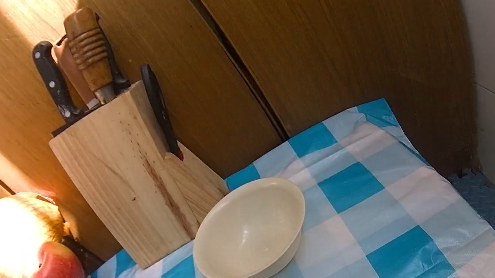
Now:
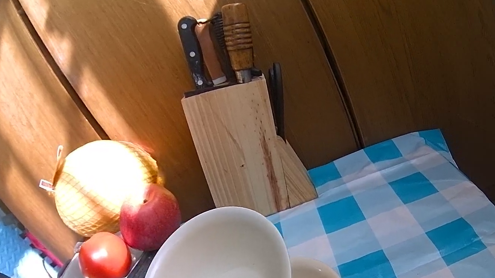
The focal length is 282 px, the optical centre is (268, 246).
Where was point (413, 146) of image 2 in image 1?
[351, 126]
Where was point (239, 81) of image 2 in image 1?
[101, 103]
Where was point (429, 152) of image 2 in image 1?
[372, 131]
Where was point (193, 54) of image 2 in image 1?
[52, 84]
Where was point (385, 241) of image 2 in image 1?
[311, 274]
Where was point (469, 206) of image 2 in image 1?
[428, 205]
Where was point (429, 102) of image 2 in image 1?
[365, 67]
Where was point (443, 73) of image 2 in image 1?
[379, 28]
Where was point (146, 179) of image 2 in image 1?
[46, 232]
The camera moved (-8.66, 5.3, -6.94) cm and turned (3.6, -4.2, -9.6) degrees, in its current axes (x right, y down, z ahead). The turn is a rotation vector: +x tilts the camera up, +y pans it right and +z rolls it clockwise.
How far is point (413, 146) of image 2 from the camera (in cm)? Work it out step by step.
Same point in image 1: (351, 126)
Lens distortion: too large to triangulate
Depth by eye ≈ 40.6 cm
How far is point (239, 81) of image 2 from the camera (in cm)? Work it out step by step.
Same point in image 1: (101, 103)
Lens distortion: too large to triangulate
Depth by eye ≈ 30.1 cm
